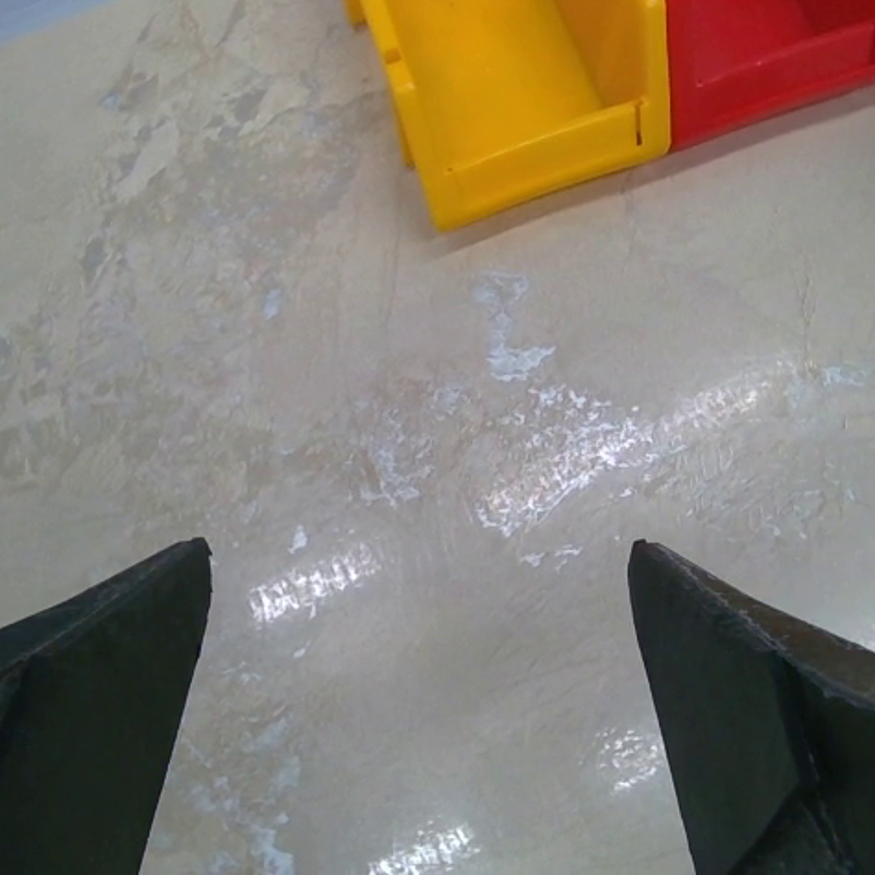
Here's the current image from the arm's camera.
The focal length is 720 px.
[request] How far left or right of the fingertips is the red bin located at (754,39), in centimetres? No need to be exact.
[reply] 17 right
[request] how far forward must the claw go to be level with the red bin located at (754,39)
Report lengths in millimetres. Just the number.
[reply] 331
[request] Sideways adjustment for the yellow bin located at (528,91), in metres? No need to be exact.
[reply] 0.05 right
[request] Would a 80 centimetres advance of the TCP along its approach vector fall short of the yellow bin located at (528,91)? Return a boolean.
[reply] False
